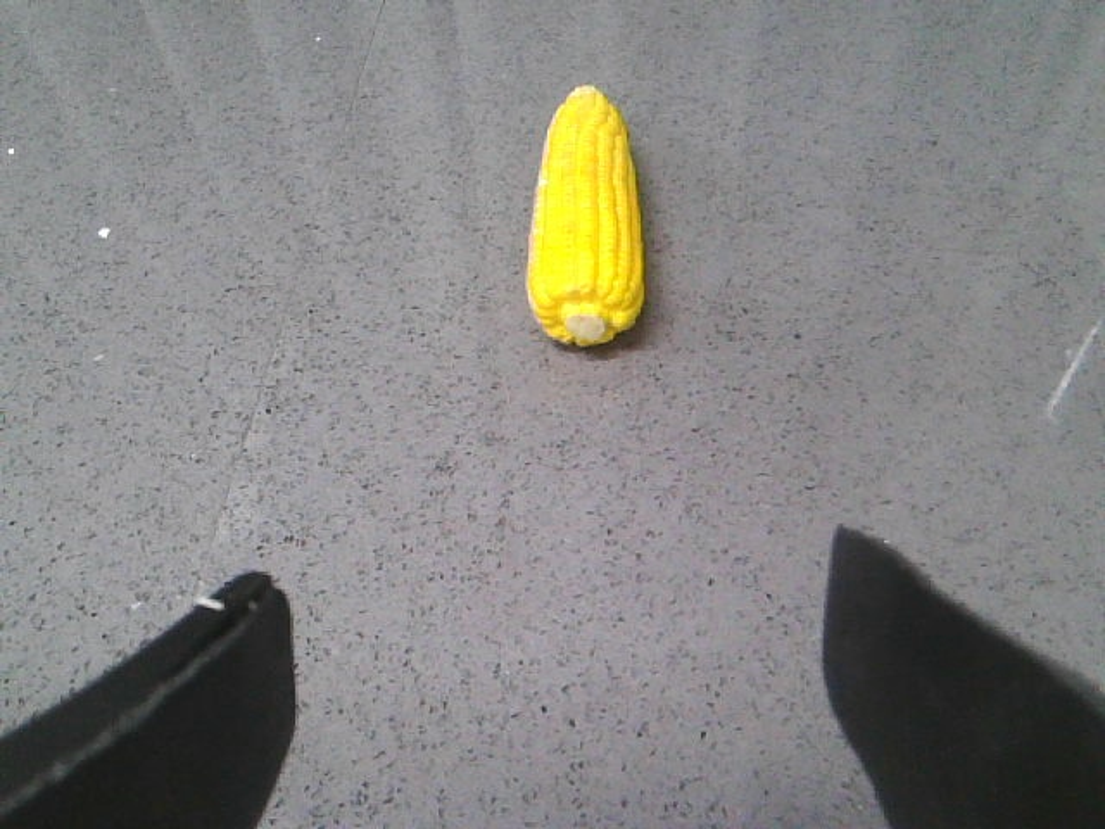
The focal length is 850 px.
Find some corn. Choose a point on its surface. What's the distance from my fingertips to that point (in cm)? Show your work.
Where the fingertips would meet: at (568, 627), depth ≈ 11.7 cm
Corn: at (584, 284), depth ≈ 34.9 cm
Ahead = object depth − fingertip depth = 34.9 − 11.7 = 23.2 cm
Right of the fingertips ≈ 1.2 cm
Down from the fingertips ≈ -7.7 cm
Straight-line distance = √(ahead² + right² + down²) = √(23.2² + 1.2² + (-7.7)²) = 24.5 cm
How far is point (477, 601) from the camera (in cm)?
30.2
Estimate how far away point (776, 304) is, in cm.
39.4
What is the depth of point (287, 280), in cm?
41.5
